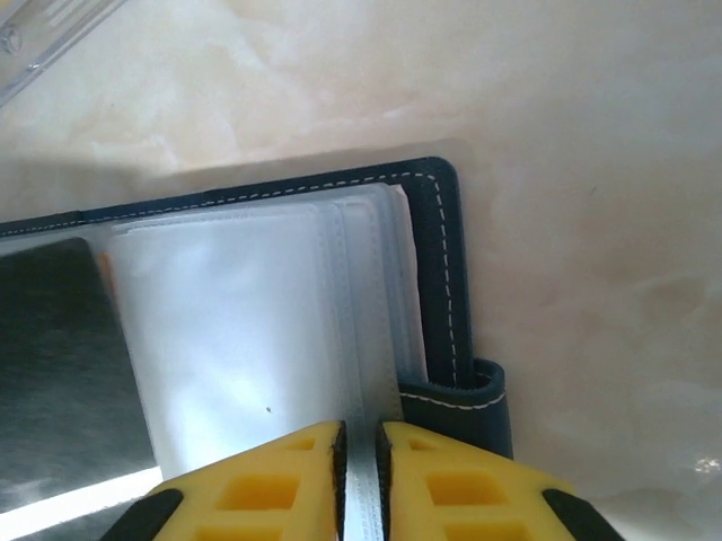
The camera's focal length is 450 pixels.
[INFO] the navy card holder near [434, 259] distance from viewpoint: 0.08 metres
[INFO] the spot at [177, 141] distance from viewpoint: 0.11 metres
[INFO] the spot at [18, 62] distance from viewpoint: 0.12 metres
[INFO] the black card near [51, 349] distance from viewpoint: 0.13 metres
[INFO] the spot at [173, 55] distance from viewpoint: 0.11 metres
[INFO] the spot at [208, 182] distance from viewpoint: 0.11 metres
